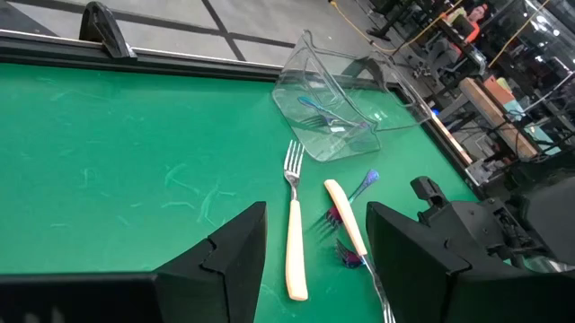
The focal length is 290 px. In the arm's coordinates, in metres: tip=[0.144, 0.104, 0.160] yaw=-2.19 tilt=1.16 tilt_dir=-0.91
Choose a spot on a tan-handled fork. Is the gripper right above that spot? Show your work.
Tan-handled fork: pixel (294, 156)
Going straight down, the gripper lands at: (179, 314)
Offset right in the image: about 0.101 m
Offset up in the image: about 0.211 m
Image right, in the arm's axes = (cos(yaw), sin(yaw)) = (cos(-2.19), sin(-2.19)) = (-0.580, -0.814)
Image up, in the arm's axes = (-sin(yaw), cos(yaw)) = (0.814, -0.580)
Move = offset right * image right + offset up * image up = 0.101 * (-0.580, -0.814) + 0.211 * (0.814, -0.580) = (0.113, -0.205) m
Goal = tip + move = (0.144, 0.104) + (0.113, -0.205) = (0.257, -0.101) m
Distance to move = sqrt(0.113^2 + (-0.205)^2) = 0.234 m
Lined up (within 0.02 m)? 0.234 >= 0.02, so no
